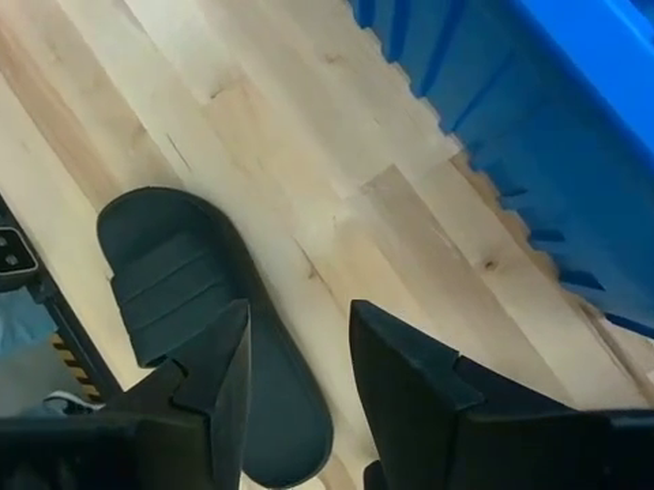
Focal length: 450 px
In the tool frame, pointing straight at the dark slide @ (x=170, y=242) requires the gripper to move down.
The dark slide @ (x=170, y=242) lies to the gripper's left.
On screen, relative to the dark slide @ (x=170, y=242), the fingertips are lower.
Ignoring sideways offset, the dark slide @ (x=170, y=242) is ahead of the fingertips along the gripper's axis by 18.0cm.
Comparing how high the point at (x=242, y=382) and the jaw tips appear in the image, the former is lower.
